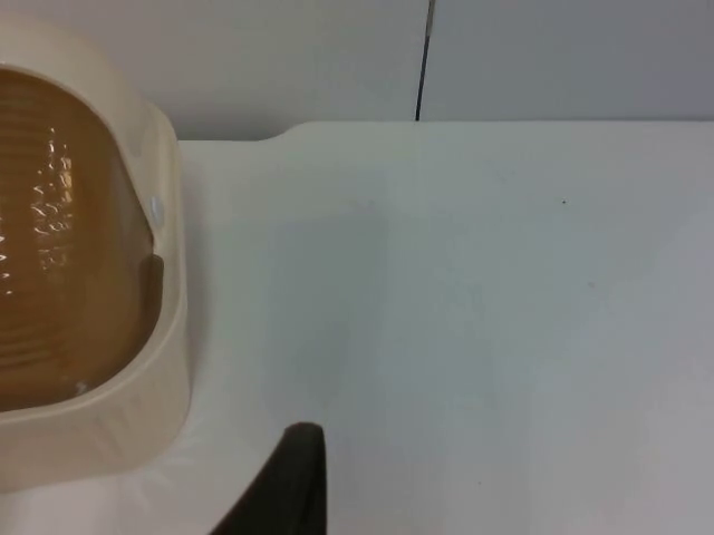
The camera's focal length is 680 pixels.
[request] distance camera point x=141, y=115
(in millimeters) Just the number.
[reply] 423
[request] Where along the depth axis is point x=75, y=504, counting from the camera in millimeters? Just the number.
[reply] 460
[request] Pick the farther one: point x=495, y=311 or point x=140, y=327.
[reply] point x=495, y=311
